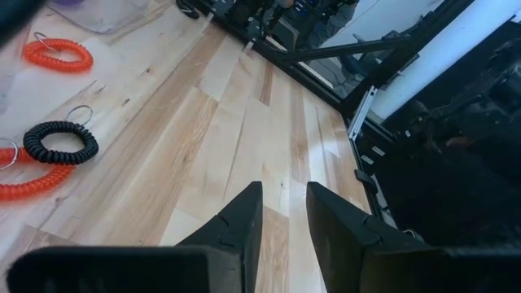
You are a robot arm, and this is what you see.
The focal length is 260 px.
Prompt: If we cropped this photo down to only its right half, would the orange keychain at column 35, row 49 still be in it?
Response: no

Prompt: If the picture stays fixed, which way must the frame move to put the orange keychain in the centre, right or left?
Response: left

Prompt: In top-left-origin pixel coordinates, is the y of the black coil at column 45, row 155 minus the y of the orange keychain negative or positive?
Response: positive

